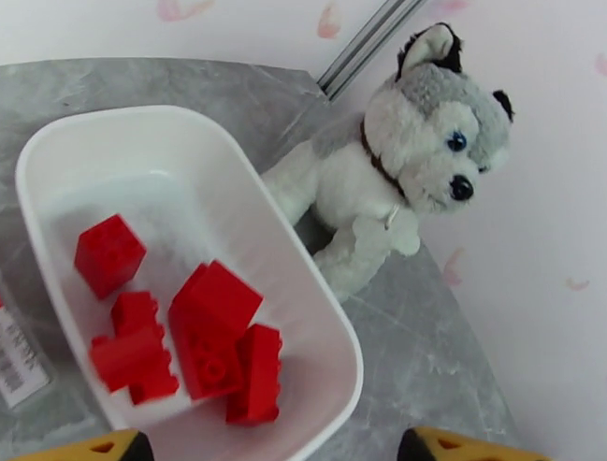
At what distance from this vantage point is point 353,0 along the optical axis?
469 mm

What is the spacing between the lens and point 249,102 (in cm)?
44.3

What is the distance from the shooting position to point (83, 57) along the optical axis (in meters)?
0.328

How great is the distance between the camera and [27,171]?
178 millimetres

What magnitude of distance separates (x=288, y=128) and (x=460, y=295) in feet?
1.123

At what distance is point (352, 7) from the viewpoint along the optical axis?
0.484 meters

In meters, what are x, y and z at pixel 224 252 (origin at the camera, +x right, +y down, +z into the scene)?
(-0.061, 0.017, 0.302)

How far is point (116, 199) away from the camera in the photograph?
269 mm

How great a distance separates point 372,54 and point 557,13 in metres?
0.298

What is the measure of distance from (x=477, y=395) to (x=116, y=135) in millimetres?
464

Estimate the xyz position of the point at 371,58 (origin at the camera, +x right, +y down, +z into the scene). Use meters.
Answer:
(0.106, -0.261, 0.547)

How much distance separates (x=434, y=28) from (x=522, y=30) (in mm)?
299

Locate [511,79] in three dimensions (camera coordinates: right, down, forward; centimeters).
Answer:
(27.9, -20.4, 43.7)

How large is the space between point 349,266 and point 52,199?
0.237 metres

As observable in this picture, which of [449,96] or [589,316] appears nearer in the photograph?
[449,96]

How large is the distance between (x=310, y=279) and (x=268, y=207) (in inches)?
2.25

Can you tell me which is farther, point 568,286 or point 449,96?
point 568,286

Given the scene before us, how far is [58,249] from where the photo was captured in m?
0.223

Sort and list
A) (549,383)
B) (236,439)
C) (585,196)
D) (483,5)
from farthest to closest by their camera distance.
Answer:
(549,383), (483,5), (585,196), (236,439)

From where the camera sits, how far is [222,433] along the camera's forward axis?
0.739 ft

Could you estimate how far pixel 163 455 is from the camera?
0.195 m

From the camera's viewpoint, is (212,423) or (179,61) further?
(179,61)

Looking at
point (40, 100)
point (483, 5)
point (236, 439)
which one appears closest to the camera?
point (236, 439)
